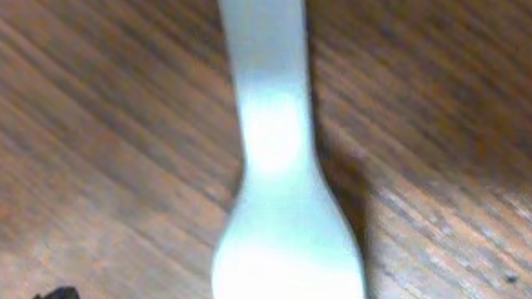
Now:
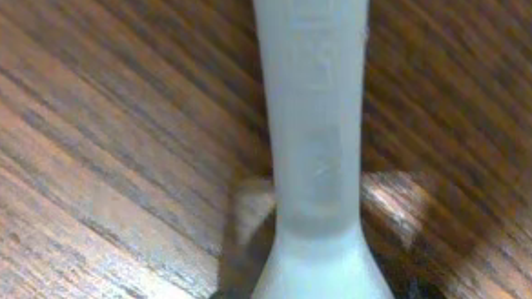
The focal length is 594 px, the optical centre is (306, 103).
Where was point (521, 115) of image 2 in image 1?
[458, 53]
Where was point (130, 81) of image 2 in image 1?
[132, 48]
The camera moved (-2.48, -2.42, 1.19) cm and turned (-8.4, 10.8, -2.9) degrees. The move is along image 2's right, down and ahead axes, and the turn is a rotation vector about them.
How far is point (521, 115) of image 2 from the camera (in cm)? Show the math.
Same point in image 1: (458, 53)
Lens distortion: small
Corrected for the turn = (458, 53) rotated by (8.4, -10.8, 2.9) degrees = (349, -29)
Parallax in x = 349 - 521 = -172 px
Pixels from centre = 349 - 306 = 43 px
Depth = (focal length × move right - pixels from centre × move ahead) / parallax = (594 × (-2.48) - 43 × 1.19) / (-172) = (-1473.12 - 51.17) / (-172) = -1524.29 / (-172) = 8.9 cm
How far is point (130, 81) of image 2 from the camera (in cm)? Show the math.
Same point in image 1: (132, 48)
Lens distortion: small
Corrected for the turn = (132, 48) rotated by (8.4, -10.8, 2.9) degrees = (0, -63)
Parallax in y = -63 - 81 = -144 px
Pixels from centre = -63 - 103 = -166 px
Depth = (focal length × move down - pixels from centre × move ahead) / parallax = (594 × (-2.42) - (-166) × 1.19) / (-144) = (-1437.48 - (-197.54)) / (-144) = -1239.94 / (-144) = 8.6 cm
